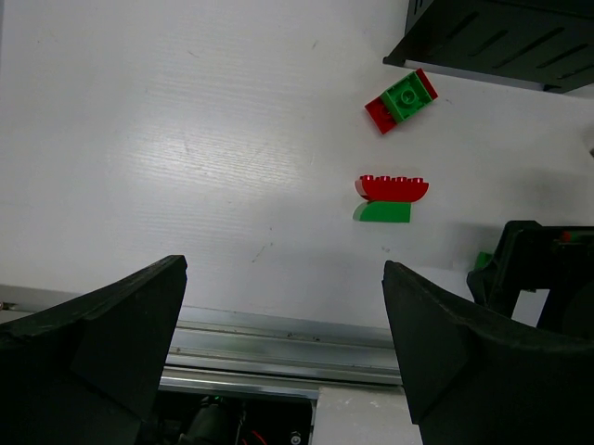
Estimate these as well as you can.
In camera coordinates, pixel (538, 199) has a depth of 37 cm.
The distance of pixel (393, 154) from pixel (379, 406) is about 26 cm.
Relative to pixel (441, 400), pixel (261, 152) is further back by 27 cm.
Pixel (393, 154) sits 36 cm from the camera.
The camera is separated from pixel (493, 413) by 7 cm.
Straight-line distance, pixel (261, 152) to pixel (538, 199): 29 cm.
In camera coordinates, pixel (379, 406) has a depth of 38 cm.
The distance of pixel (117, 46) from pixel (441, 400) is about 39 cm.
